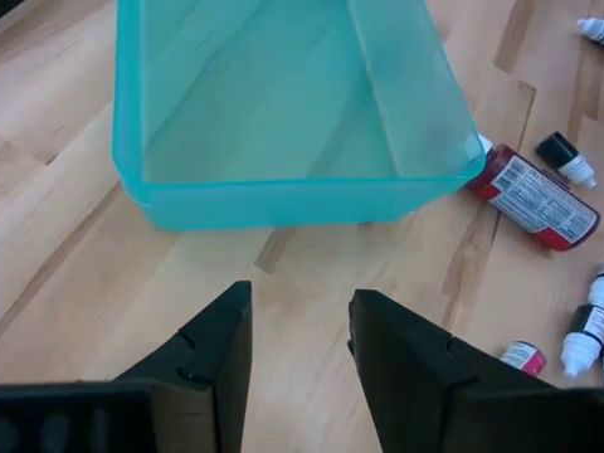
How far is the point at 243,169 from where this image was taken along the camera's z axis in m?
0.257

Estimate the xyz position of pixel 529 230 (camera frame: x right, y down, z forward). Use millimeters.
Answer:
(153, 3, 287)

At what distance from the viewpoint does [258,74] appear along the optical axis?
29.1 cm

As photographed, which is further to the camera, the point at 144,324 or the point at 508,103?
the point at 508,103

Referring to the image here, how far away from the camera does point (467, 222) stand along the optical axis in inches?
11.31

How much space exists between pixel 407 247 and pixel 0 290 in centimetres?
23.2

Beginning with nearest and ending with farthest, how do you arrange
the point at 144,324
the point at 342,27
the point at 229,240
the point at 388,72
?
the point at 144,324
the point at 229,240
the point at 388,72
the point at 342,27

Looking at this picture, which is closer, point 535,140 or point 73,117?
point 73,117

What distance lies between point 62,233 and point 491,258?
0.872 feet

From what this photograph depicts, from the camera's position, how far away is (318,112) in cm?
29.2

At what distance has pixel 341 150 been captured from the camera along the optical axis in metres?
0.284

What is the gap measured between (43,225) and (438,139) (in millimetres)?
234

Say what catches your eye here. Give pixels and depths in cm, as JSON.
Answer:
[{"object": "larger dark red bottle", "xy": [536, 199], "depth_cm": 27.0}, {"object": "tray", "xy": [278, 115], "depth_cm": 28.2}]

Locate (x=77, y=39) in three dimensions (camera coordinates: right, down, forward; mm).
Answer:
(-152, -126, 263)

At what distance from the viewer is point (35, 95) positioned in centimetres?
23.9

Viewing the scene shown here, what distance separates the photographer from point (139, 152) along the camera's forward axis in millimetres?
239

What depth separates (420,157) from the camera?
272 mm

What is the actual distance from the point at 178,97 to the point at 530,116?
28.1 cm
